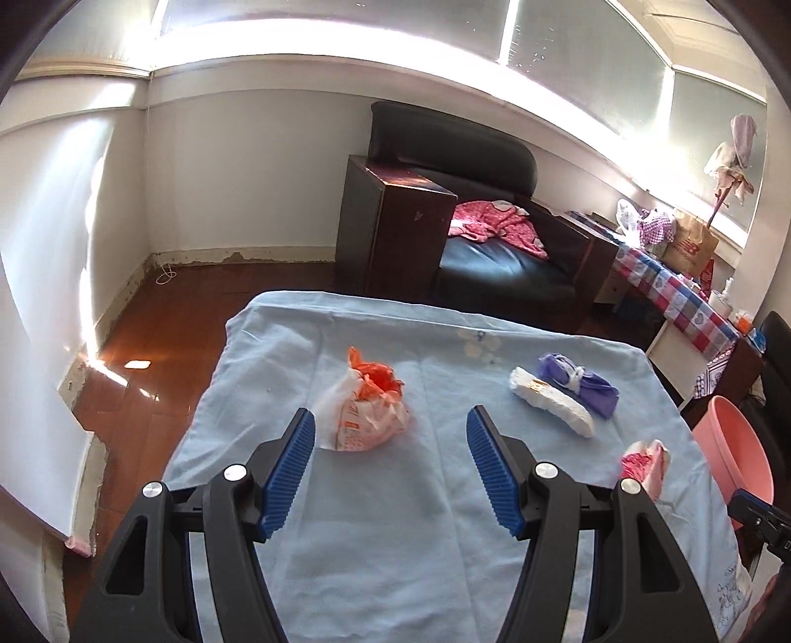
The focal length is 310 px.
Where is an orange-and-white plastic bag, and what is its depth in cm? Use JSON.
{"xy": [361, 411], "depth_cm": 16.9}
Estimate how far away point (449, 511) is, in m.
0.163
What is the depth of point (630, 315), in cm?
168.0
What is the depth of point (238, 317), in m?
0.249
